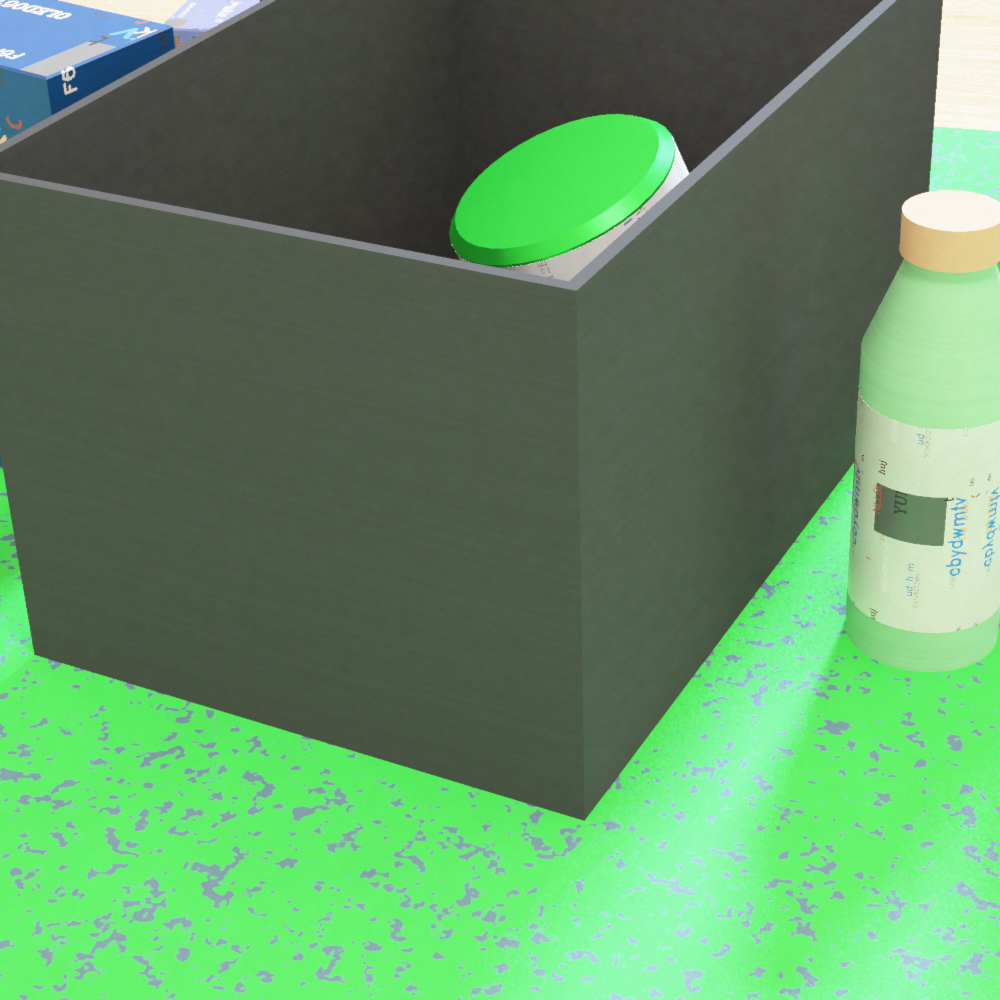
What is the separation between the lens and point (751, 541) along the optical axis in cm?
72.7

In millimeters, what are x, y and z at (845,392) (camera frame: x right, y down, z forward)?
(123, -38, 787)

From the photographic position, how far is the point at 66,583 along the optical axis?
70.1 cm

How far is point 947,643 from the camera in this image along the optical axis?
69.6 cm

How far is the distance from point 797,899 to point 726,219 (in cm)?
19.5

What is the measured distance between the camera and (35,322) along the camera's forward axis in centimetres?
65.2

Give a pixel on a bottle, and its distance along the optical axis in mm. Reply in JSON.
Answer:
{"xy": [930, 446], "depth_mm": 661}

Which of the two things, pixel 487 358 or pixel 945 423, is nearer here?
pixel 487 358

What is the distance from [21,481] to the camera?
688mm

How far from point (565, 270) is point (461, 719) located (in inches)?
6.76

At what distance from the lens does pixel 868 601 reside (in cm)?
70.1

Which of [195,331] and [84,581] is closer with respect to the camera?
[195,331]

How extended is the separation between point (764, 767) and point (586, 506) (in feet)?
0.389

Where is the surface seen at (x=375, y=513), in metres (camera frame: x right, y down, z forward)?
(-0.035, 0.004, 0.625)

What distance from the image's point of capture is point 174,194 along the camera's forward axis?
734 mm

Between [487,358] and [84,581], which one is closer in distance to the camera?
[487,358]

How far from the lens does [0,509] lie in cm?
80.7

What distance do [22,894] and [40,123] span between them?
0.752ft
